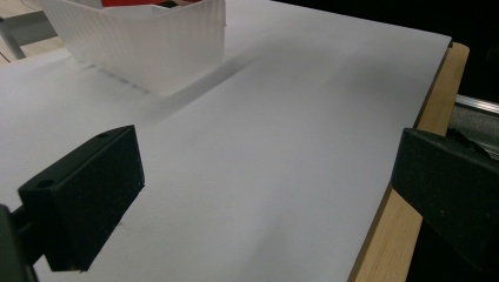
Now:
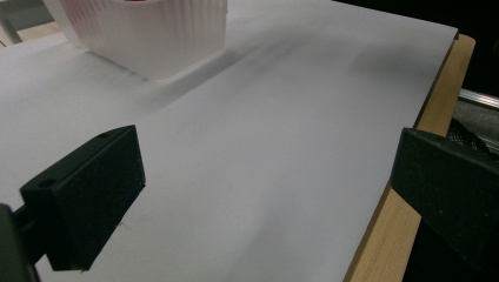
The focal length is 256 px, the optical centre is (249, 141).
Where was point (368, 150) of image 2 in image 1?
[367, 158]
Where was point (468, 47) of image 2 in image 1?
[463, 55]
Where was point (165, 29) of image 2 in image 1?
[165, 43]
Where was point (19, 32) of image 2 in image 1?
[22, 47]
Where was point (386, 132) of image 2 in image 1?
[384, 139]
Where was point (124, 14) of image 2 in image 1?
[126, 30]
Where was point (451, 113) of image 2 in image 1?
[447, 119]
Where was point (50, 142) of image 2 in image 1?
[53, 155]
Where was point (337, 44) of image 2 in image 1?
[334, 53]
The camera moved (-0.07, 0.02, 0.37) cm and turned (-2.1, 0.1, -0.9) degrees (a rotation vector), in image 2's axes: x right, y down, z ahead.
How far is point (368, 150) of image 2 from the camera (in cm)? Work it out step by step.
Same point in image 1: (367, 158)
Lens distortion: small
Without the rotation = (367, 158) rotated by (2.1, -0.1, 0.9) degrees = (366, 150)
Parallax in x = 366 - 368 = -2 px, too small to triangulate
Depth by eye ≈ 23.2 cm
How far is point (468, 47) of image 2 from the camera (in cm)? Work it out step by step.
Same point in image 1: (463, 55)
Lens distortion: small
Without the rotation = (463, 55) rotated by (2.1, -0.1, 0.9) degrees = (466, 48)
Parallax in x = 466 - 468 = -2 px, too small to triangulate
Depth by eye ≈ 40.8 cm
